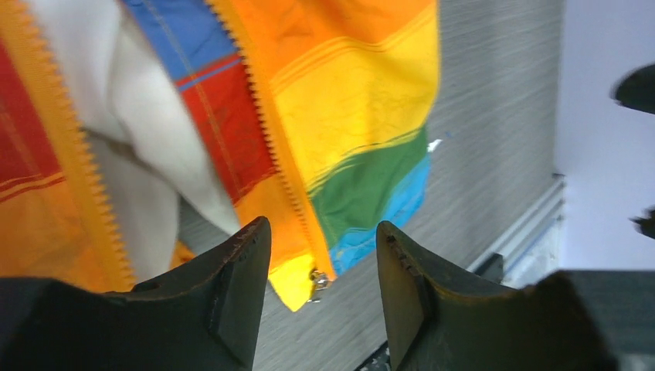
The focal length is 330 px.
The metal zipper slider at [316, 283]: how far in front of the fingers, along the direction the hand points? In m, please. 0.011 metres
am I lined up on the metal zipper slider at [316, 283] to within 0.04 metres
Return a boolean. false
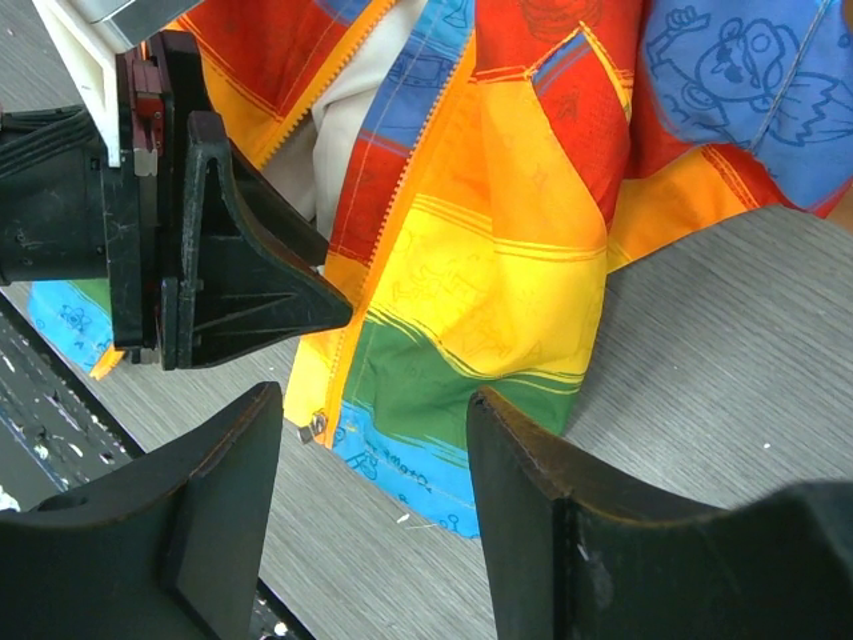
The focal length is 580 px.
The blue-green hem at [451, 402]: how far in front of the fingers, along the direction the hand points? In m, please. 0.053 metres
am I lined up on the blue-green hem at [451, 402] to within 0.04 metres
Return a boolean. false
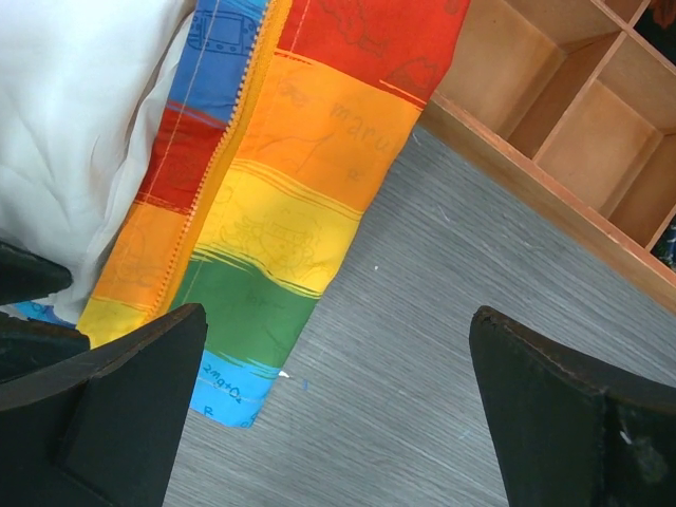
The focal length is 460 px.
The wooden tray at [578, 138]: how far in front of the fingers, along the direction the hand points? In m, please. 0.156 metres
